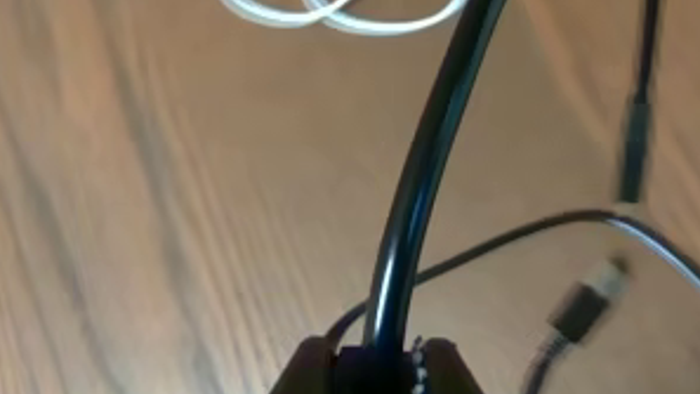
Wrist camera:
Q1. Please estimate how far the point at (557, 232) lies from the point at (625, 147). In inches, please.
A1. 1.8 in

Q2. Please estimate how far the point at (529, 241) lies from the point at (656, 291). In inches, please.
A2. 2.0 in

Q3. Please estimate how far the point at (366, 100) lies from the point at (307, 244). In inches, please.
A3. 2.7 in

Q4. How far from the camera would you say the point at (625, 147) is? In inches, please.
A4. 12.2 in

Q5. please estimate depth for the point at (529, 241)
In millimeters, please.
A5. 315 mm

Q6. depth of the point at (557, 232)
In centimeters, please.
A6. 31.2 cm

